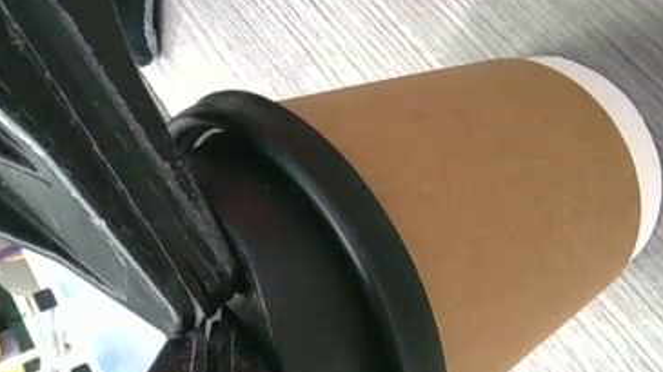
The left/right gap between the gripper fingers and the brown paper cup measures 5.7 cm right.
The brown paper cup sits 13.7 cm from the camera.
